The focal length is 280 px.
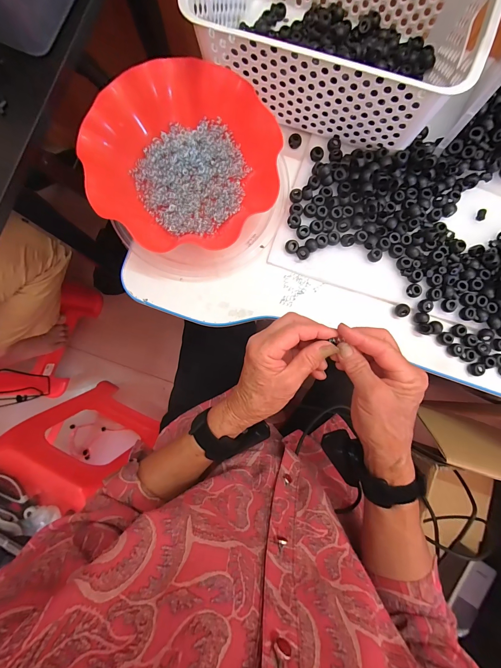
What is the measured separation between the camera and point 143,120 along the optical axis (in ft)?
1.167

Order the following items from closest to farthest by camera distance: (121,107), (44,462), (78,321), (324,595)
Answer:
(324,595) < (121,107) < (44,462) < (78,321)

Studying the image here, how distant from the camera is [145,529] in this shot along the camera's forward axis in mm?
221

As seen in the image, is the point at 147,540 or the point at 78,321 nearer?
the point at 147,540

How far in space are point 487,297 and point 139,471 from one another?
1.562ft

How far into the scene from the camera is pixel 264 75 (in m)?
0.322

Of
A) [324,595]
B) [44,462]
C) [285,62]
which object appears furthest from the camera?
[44,462]

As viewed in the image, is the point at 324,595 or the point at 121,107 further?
the point at 121,107

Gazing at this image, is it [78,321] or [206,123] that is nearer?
[206,123]

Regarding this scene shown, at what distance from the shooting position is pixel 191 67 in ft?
1.085

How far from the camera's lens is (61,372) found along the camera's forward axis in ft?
3.282

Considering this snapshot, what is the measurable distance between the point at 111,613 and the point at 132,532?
1.79 inches

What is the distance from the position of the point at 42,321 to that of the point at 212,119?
659 millimetres

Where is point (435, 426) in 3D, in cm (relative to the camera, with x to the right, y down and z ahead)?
(29.8, 14.9, 45.1)

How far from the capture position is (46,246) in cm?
52.0

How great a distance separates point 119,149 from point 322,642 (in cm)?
51.8

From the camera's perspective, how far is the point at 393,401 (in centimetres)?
25.9

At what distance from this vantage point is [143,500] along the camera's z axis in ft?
0.989

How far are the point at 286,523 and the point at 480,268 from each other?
38.9cm

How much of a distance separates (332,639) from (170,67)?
21.88 inches

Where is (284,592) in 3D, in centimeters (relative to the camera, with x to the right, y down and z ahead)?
(2.6, 19.9, 21.7)

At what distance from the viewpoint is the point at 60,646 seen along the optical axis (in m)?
0.154

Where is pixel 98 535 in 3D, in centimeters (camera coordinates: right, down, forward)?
(-14.2, 18.9, 26.3)
